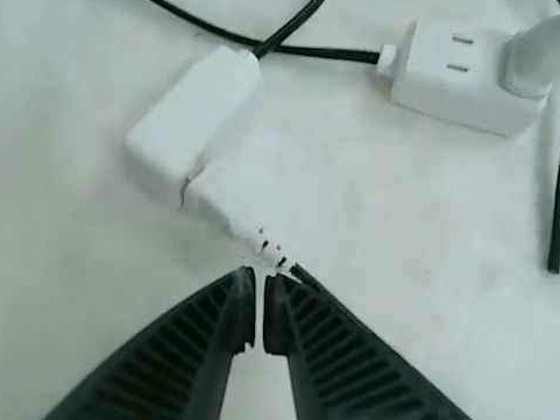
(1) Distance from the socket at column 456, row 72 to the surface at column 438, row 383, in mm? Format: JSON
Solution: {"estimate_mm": 101}
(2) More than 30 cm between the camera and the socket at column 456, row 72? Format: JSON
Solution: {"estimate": false}
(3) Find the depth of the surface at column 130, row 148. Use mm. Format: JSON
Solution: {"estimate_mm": 182}
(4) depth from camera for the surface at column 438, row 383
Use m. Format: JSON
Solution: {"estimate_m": 0.158}
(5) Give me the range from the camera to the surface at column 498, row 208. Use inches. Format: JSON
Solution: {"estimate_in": 7.1}
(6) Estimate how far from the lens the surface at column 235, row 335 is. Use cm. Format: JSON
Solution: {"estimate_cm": 12.6}
